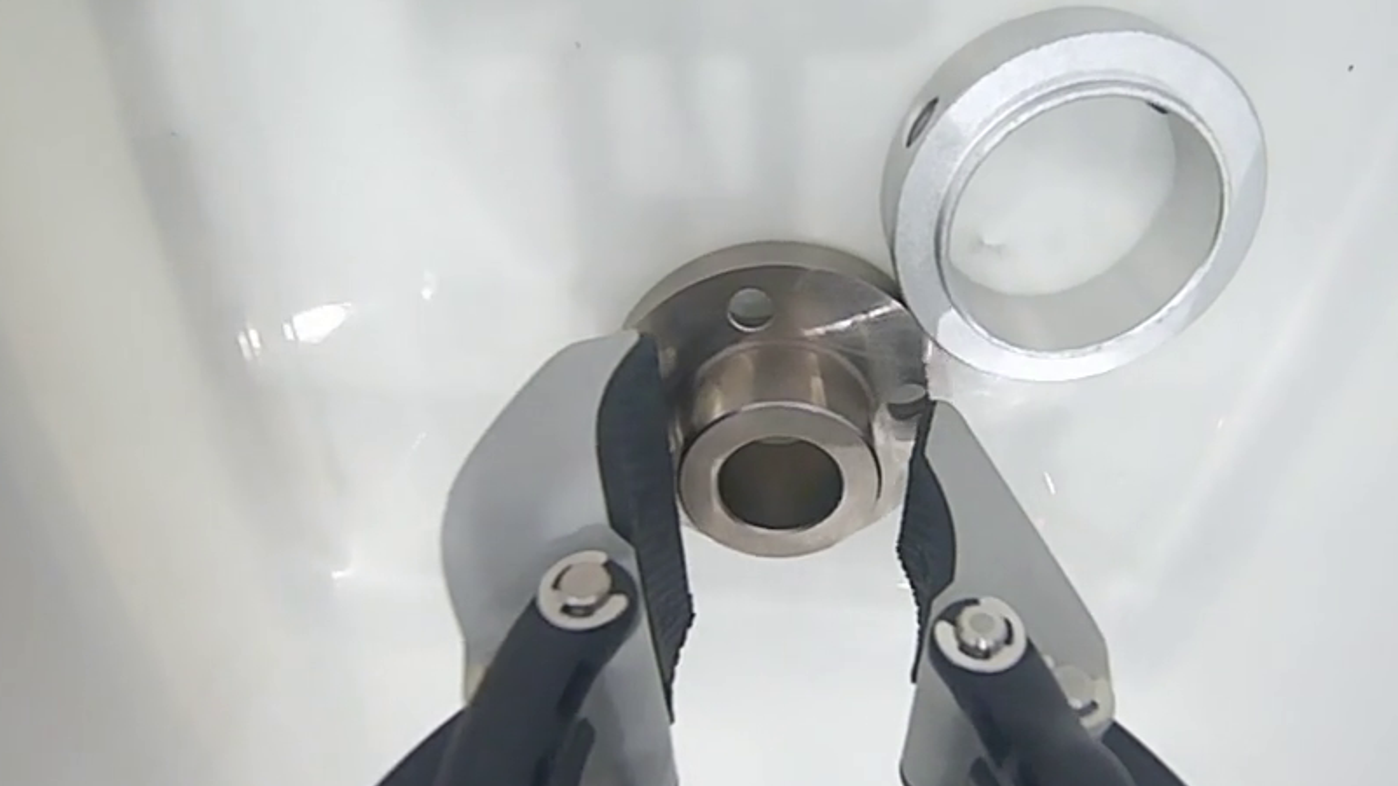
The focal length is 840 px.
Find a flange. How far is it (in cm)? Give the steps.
Location: (791, 357)
Edge pixels: (750, 245), (838, 538)
Size in the image = √((838 − 750)² + (538 − 245)²) = 306 px
Actual size ≈ 4.6 cm
Distance = focal length × actual size ÷ size in the image = 840 × 4.6 ÷ 306 = 12.6 cm
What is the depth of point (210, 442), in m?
0.142
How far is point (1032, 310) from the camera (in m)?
0.125
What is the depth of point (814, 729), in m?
0.196
